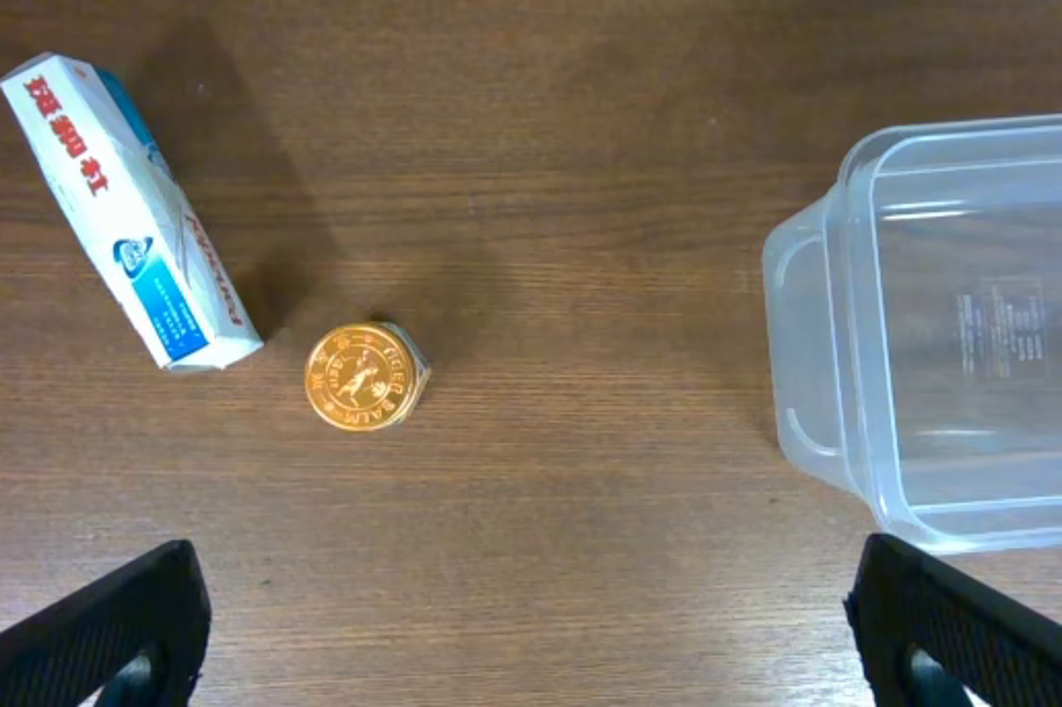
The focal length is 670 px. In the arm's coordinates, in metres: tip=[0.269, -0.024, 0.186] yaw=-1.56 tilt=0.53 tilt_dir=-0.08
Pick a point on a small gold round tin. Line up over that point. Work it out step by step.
Small gold round tin: pixel (366, 367)
Going straight down, the gripper lands at: (512, 448)
Error right in the image ≈ -0.053 m
Error up in the image ≈ 0.033 m
Image right, in the arm's axes = (cos(yaw), sin(yaw)) = (cos(-1.56), sin(-1.56)) = (0.011, -1.000)
Image up, in the arm's axes = (-sin(yaw), cos(yaw)) = (1.000, 0.011)
Move = error right × image right + error up × image up = -0.053 × (0.011, -1.000) + 0.033 × (1.000, 0.011) = (0.032, 0.053) m
Goal = tip + move = (0.269, -0.024) + (0.032, 0.053) = (0.301, 0.029) m
Distance to move = √(0.032² + 0.053²) = 0.062 m
Lined up already (within 0.02 m)? 0.062 ≥ 0.02, so no
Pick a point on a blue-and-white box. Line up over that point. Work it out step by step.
Blue-and-white box: pixel (118, 194)
Going straight down, the gripper lands at: (512, 448)
Error right in the image ≈ -0.144 m
Error up in the image ≈ 0.095 m
Image right, in the arm's axes = (cos(yaw), sin(yaw)) = (cos(-1.56), sin(-1.56)) = (0.011, -1.000)
Image up, in the arm's axes = (-sin(yaw), cos(yaw)) = (1.000, 0.011)
Move = error right × image right + error up × image up = -0.144 × (0.011, -1.000) + 0.095 × (1.000, 0.011) = (0.093, 0.145) m
Goal = tip + move = (0.269, -0.024) + (0.093, 0.145) = (0.362, 0.121) m
Distance to move = √(0.093² + 0.145²) = 0.172 m
Lined up already (within 0.02 m)? 0.172 ≥ 0.02, so no
